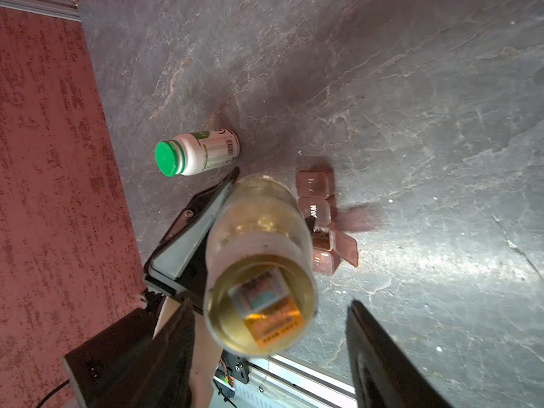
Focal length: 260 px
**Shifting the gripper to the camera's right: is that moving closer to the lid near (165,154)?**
no

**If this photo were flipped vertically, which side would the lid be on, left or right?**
left

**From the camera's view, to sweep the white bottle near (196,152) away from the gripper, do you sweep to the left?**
yes

